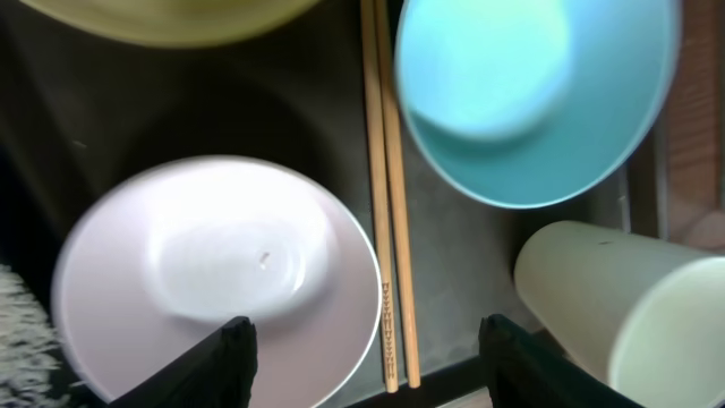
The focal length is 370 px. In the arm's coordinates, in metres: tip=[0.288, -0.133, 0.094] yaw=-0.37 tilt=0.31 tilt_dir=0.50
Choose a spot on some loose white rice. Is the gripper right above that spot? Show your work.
Loose white rice: at (14, 329)
Going straight down, the gripper lands at: (325, 232)
Offset right in the image ≈ -0.147 m
Offset up in the image ≈ -0.043 m
Image right, in the arm's axes = (cos(yaw), sin(yaw)) = (cos(-0.37), sin(-0.37)) = (0.932, -0.362)
Image up, in the arm's axes = (-sin(yaw), cos(yaw)) = (0.362, 0.932)
Move = offset right × image right + offset up × image up = -0.147 × (0.932, -0.362) + (-0.043) × (0.362, 0.932) = (-0.153, 0.013) m
New position = tip + move = (0.288, -0.133) + (-0.153, 0.013) = (0.135, -0.120) m
Distance to move = √((-0.153)² + 0.013²) = 0.154 m
Lined up (within 0.02 m)? 0.154 ≥ 0.02, so no
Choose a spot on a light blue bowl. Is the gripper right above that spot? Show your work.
Light blue bowl: at (532, 102)
Going straight down, the gripper lands at: (325, 232)
Offset right in the image ≈ 0.111 m
Offset up in the image ≈ 0.066 m
Image right, in the arm's axes = (cos(yaw), sin(yaw)) = (cos(-0.37), sin(-0.37)) = (0.932, -0.362)
Image up, in the arm's axes = (-sin(yaw), cos(yaw)) = (0.362, 0.932)
Move = offset right × image right + offset up × image up = 0.111 × (0.932, -0.362) + 0.066 × (0.362, 0.932) = (0.127, 0.021) m
New position = tip + move = (0.288, -0.133) + (0.127, 0.021) = (0.415, -0.112) m
Distance to move = √(0.127² + 0.021²) = 0.129 m
Lined up (within 0.02 m)? 0.129 ≥ 0.02, so no
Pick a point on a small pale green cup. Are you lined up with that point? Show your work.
Small pale green cup: at (617, 306)
Going straight down, the gripper lands at: (325, 232)
Offset right in the image ≈ 0.108 m
Offset up in the image ≈ -0.015 m
Image right, in the arm's axes = (cos(yaw), sin(yaw)) = (cos(-0.37), sin(-0.37)) = (0.932, -0.362)
Image up, in the arm's axes = (-sin(yaw), cos(yaw)) = (0.362, 0.932)
Move = offset right × image right + offset up × image up = 0.108 × (0.932, -0.362) + (-0.015) × (0.362, 0.932) = (0.095, -0.053) m
New position = tip + move = (0.288, -0.133) + (0.095, -0.053) = (0.383, -0.186) m
Distance to move = √(0.095² + (-0.053)²) = 0.109 m
Lined up (within 0.02 m)? 0.109 ≥ 0.02, so no
